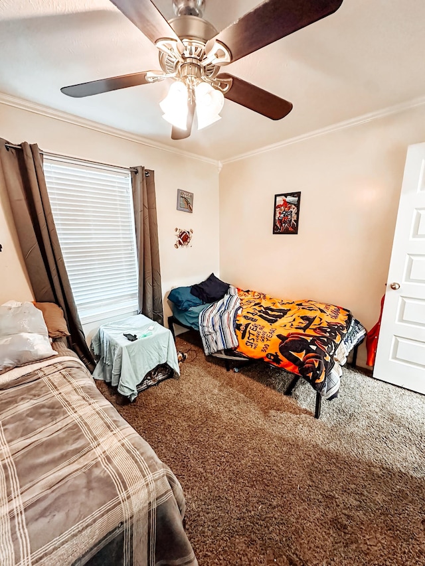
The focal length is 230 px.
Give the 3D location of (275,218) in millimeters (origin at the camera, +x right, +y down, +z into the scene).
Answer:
(798, -811, 2840)

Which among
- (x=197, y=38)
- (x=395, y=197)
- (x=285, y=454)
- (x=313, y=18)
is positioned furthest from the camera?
(x=395, y=197)

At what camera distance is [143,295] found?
2.65 metres

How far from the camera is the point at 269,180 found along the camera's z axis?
9.32ft

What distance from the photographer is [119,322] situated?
7.86 ft

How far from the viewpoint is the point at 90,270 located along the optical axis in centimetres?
236

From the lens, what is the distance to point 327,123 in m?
2.22

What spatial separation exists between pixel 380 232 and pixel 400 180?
1.49 ft

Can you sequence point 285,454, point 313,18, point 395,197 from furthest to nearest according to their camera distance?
point 395,197
point 285,454
point 313,18

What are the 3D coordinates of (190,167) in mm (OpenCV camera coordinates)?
(-288, -1541, 3010)

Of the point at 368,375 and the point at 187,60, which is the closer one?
the point at 187,60

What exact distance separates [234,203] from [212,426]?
2.72m

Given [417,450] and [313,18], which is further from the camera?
[417,450]

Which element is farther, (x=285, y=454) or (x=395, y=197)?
(x=395, y=197)

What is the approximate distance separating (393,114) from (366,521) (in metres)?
2.89

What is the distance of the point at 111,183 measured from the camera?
239 cm

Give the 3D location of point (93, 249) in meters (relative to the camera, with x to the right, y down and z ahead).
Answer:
(-1.24, -0.34, 2.34)

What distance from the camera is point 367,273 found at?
2273 millimetres

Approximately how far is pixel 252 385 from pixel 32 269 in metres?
2.22

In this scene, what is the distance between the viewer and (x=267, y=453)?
149cm

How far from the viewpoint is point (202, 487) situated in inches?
51.2

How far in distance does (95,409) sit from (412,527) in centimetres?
168

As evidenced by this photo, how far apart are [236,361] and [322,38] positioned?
2616mm
